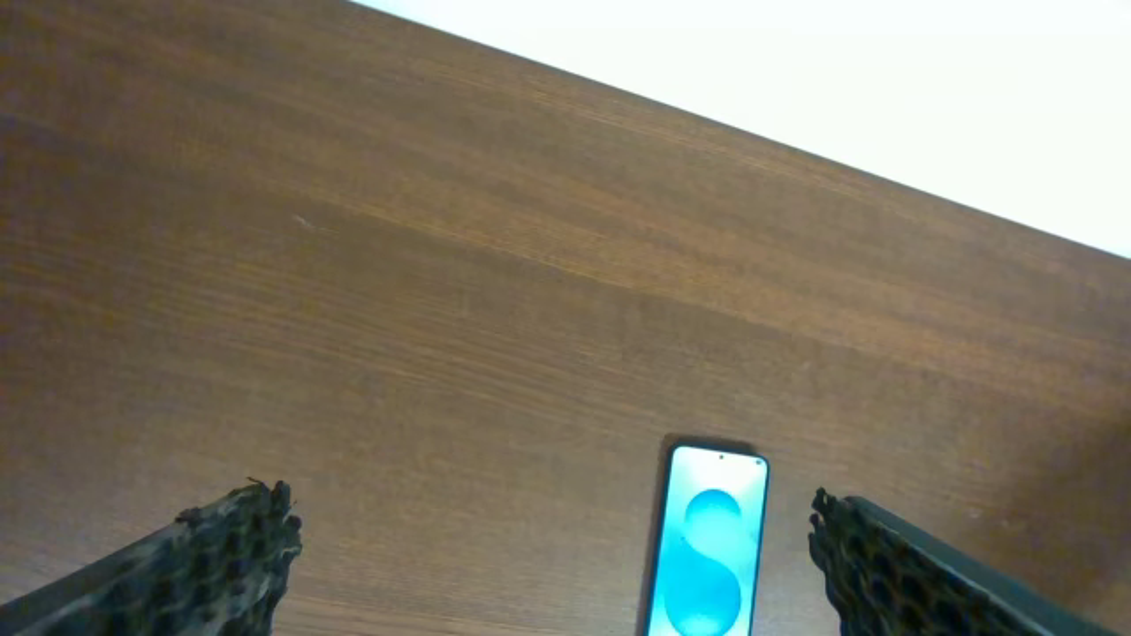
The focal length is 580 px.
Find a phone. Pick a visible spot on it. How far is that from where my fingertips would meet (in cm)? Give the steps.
Where the fingertips would meet: pixel (561, 522), depth ≈ 9.5 cm
Phone: pixel (700, 583), depth ≈ 40.0 cm
Forward = object depth - fingertip depth = 40.0 - 9.5 = 30.5 cm
Right of the fingertips ≈ 9.4 cm
Down from the fingertips ≈ 15.2 cm
Total distance = sqrt(forward^2 + right^2 + down^2) = sqrt(30.5^2 + 9.4^2 + 15.2^2) = 35.4 cm
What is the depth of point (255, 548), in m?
0.085
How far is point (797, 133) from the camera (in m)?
0.448
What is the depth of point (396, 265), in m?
0.395
